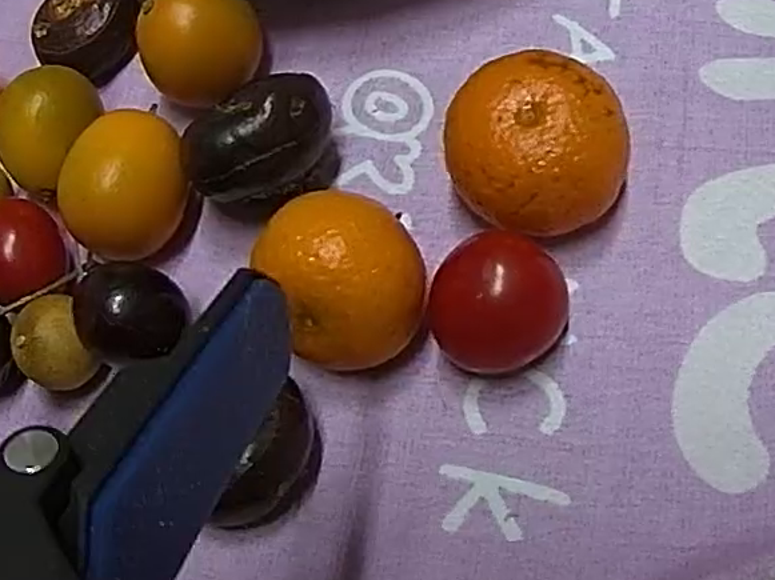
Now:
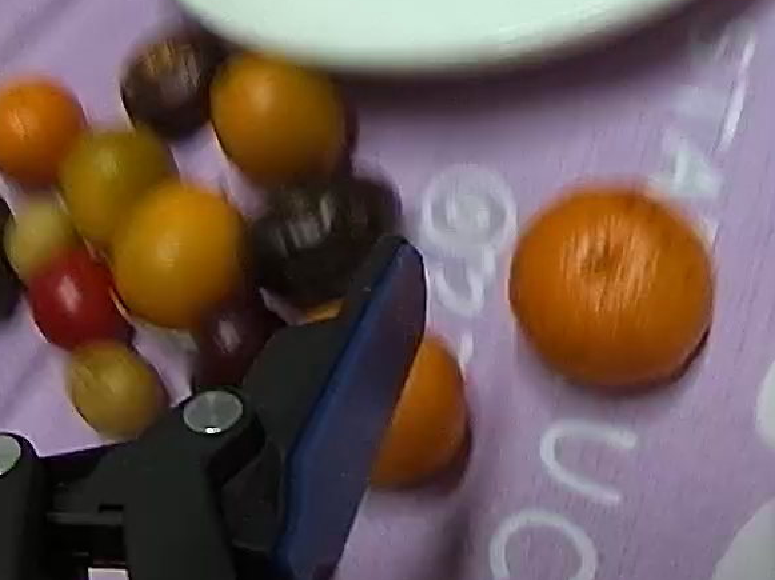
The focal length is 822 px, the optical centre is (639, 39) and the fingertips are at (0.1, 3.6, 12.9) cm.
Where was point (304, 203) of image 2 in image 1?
[236, 108]
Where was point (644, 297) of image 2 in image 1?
[573, 138]
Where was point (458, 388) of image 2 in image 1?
[412, 257]
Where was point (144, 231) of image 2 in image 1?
[84, 159]
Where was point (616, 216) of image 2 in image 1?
[534, 78]
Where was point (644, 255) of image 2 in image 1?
[565, 111]
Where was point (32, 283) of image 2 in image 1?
out of view
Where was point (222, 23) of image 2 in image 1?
out of view
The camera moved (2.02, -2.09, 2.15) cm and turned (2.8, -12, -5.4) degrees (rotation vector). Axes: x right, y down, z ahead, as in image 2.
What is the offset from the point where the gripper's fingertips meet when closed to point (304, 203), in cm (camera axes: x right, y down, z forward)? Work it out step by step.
Same point in image 1: (236, 108)
Lens distortion: large, but it mostly cancels out here
With the camera's turn undone = (236, 108) rotated by (-2.8, 12, 5.4) degrees = (425, 114)
Parallax in x = 425 - 304 = 121 px
Pixels from centre = 425 - 639 = -214 px
Depth = (focal length * move right - pixels from centre * move ahead) / parallax = (822 * 2.02 - (-214) * 2.15) / 121 = (1660.44 - (-460.1)) / 121 = 2120.54 / 121 = 17.5 cm
Right of the camera ~ -7.7 cm
Down from the camera ~ 3.8 cm
Offset = (right, down, depth) - fingertips = (-7.7, 3.8, 17.5) - (0.1, 3.6, 12.9) = (-7.8, 0.2, 4.6) cm
Would closing now pinch that exact spot? no
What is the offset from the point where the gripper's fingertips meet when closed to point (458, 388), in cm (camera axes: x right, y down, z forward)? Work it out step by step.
Same point in image 1: (412, 257)
Lens distortion: too large to triangulate
Depth ~ 15.5 cm
Right of the camera ~ -3.7 cm
Down from the camera ~ 7.2 cm
Offset = (right, down, depth) - fingertips = (-3.7, 7.2, 15.5) - (0.1, 3.6, 12.9) = (-3.8, 3.6, 2.6) cm
Would closing now pinch that exact spot? no
